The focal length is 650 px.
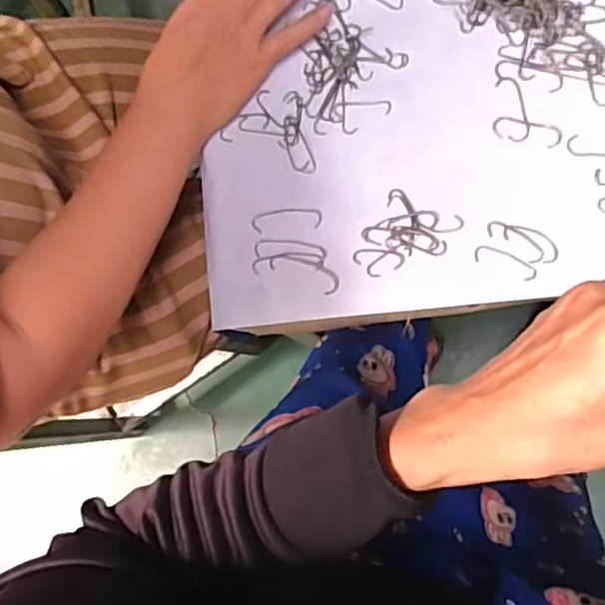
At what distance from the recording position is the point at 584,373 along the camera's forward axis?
0.232 metres

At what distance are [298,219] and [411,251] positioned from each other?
8.3 cm

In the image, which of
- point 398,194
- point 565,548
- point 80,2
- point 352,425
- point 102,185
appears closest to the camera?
point 352,425

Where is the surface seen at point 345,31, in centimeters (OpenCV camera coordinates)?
(3.2, -19.7, 47.2)

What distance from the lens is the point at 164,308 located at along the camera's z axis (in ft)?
1.710

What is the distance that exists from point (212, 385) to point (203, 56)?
861mm

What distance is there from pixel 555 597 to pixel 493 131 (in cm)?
33.9

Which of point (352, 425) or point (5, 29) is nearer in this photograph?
point (352, 425)

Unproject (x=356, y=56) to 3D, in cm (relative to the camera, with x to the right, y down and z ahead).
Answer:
(3.9, -17.8, 46.9)

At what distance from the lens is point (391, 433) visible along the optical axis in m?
0.279

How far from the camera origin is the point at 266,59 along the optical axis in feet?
1.501

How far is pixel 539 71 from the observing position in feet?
1.477

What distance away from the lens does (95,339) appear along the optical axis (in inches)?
15.41

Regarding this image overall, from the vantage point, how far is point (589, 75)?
0.446 metres

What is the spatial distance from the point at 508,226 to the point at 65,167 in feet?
1.143

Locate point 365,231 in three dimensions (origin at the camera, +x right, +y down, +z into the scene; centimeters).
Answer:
(4.4, -5.0, 45.0)

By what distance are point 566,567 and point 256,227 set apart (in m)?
0.376

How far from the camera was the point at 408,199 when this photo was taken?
17.68 inches

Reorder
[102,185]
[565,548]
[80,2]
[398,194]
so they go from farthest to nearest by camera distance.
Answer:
[80,2] > [565,548] > [398,194] > [102,185]

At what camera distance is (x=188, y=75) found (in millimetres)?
436

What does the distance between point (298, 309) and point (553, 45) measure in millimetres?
256

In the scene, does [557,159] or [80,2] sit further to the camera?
[80,2]
